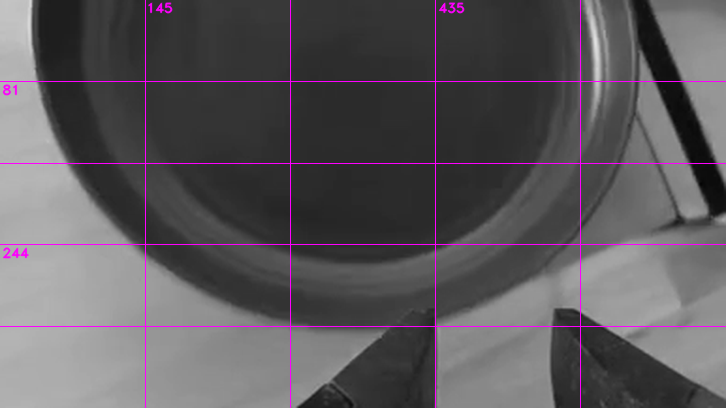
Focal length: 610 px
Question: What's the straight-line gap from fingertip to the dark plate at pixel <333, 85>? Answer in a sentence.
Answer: Distance from the claw tips to the dark plate at pixel <333, 85> is estimated at 13.7 centimetres.

